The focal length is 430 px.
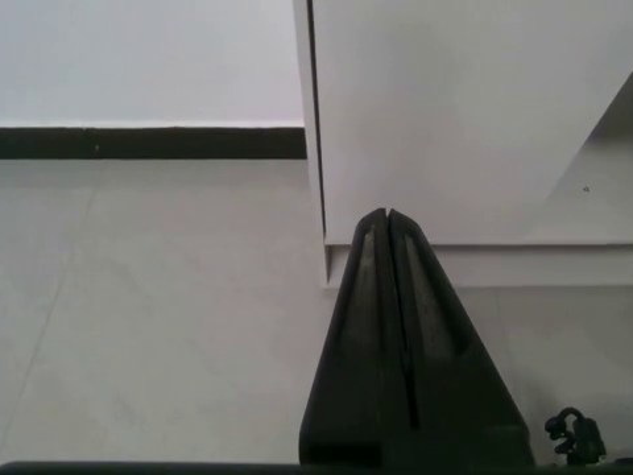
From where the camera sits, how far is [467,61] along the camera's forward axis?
28.8 centimetres

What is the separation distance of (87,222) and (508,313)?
608mm

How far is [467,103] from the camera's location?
31.8 cm

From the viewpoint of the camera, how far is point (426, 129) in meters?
0.34

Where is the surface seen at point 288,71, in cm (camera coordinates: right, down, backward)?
(-3.6, -21.8, -57.5)

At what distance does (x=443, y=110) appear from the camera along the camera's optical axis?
32.5 cm

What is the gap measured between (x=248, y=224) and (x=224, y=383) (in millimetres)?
224

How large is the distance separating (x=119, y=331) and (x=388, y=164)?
41.3 cm

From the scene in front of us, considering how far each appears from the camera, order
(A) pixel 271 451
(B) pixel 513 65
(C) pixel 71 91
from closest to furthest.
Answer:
1. (B) pixel 513 65
2. (A) pixel 271 451
3. (C) pixel 71 91

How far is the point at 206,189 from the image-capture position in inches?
26.61

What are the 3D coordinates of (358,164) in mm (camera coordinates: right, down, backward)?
(36, -64, -376)

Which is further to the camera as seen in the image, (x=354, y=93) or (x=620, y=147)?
(x=620, y=147)

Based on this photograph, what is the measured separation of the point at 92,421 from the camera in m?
0.52

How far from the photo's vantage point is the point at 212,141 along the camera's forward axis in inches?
26.37

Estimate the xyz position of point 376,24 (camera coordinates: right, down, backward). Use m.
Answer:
(0.038, -0.133, -0.268)

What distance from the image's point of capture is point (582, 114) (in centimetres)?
32.0

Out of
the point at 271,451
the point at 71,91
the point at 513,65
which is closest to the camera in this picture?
the point at 513,65

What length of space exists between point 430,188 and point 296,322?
26.5cm

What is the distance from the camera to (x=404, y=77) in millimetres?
301

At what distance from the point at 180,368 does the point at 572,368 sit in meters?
0.49

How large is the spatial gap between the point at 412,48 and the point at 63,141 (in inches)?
23.13

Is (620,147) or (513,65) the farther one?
(620,147)

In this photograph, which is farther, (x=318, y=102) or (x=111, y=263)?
(x=111, y=263)
